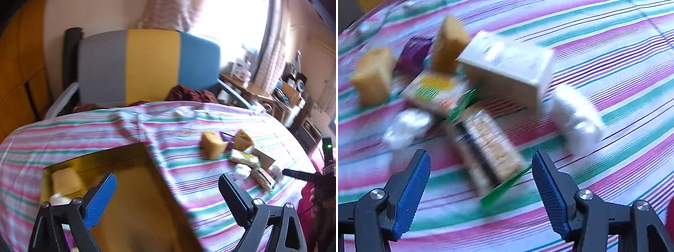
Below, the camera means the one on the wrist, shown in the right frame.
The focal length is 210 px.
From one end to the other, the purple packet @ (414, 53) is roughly 6.4 centimeters.
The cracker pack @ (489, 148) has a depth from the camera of 19.2 centimeters.
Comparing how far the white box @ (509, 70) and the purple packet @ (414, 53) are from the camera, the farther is the purple packet.
